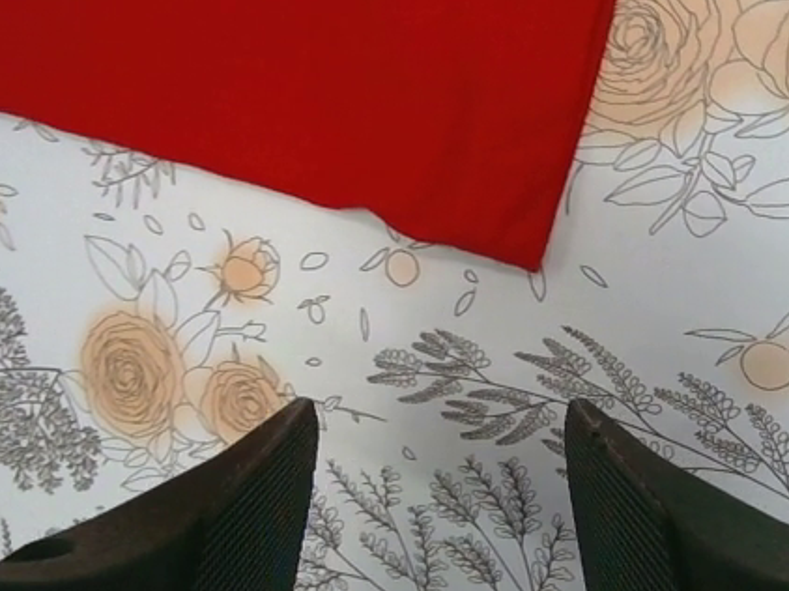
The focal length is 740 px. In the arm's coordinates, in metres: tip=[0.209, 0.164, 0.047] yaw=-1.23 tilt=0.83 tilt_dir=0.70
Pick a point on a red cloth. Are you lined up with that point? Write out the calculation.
Red cloth: pixel (372, 36)
Going straight down, the gripper lands at: (493, 383)
Error right in the picture ≈ -0.030 m
Error up in the picture ≈ 0.086 m
Picture right, in the arm's axes = (cos(yaw), sin(yaw)) = (cos(-1.23), sin(-1.23)) = (0.334, -0.942)
Picture up, in the arm's axes = (-sin(yaw), cos(yaw)) = (0.942, 0.334)
Move = error right * picture right + error up * picture up = -0.030 * (0.334, -0.942) + 0.086 * (0.942, 0.334) = (0.071, 0.057) m
Goal = tip + move = (0.209, 0.164) + (0.071, 0.057) = (0.280, 0.221) m
Distance to move = sqrt(0.071^2 + 0.057^2) = 0.091 m
Lined up (within 0.02 m)? 0.091 >= 0.02, so no
